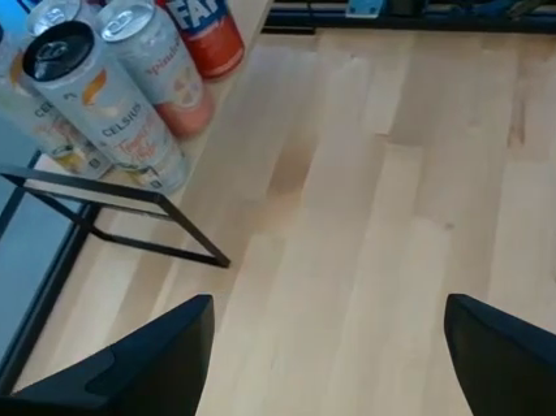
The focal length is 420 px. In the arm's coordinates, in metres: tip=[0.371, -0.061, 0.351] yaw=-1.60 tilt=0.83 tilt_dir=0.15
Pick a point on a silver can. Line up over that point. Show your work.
Silver can: pixel (136, 27)
Where the gripper would land: (365, 413)
Error right in the image ≈ -0.149 m
Error up in the image ≈ 0.265 m
Image right, in the arm's axes = (cos(yaw), sin(yaw)) = (cos(-1.60), sin(-1.60)) = (-0.029, -1.000)
Image up, in the arm's axes = (-sin(yaw), cos(yaw)) = (1.000, -0.029)
Move = error right · image right + error up · image up = -0.149 · (-0.029, -1.000) + 0.265 · (1.000, -0.029) = (0.269, 0.141) m
New position = tip + move = (0.371, -0.061) + (0.269, 0.141) = (0.640, 0.080) m
Distance to move = √(0.269² + 0.141²) = 0.304 m
Already lined up (within 0.02 m)? 0.304 ≥ 0.02, so no
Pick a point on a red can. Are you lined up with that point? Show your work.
Red can: pixel (202, 18)
Where the gripper would land: (365, 413)
Error right in the image ≈ -0.114 m
Error up in the image ≈ 0.322 m
Image right, in the arm's axes = (cos(yaw), sin(yaw)) = (cos(-1.60), sin(-1.60)) = (-0.029, -1.000)
Image up, in the arm's axes = (-sin(yaw), cos(yaw)) = (1.000, -0.029)
Move = error right · image right + error up · image up = -0.114 · (-0.029, -1.000) + 0.322 · (1.000, -0.029) = (0.325, 0.105) m
New position = tip + move = (0.371, -0.061) + (0.325, 0.105) = (0.696, 0.044) m
Distance to move = √(0.325² + 0.105²) = 0.342 m
Lined up (within 0.02 m)? 0.342 ≥ 0.02, so no
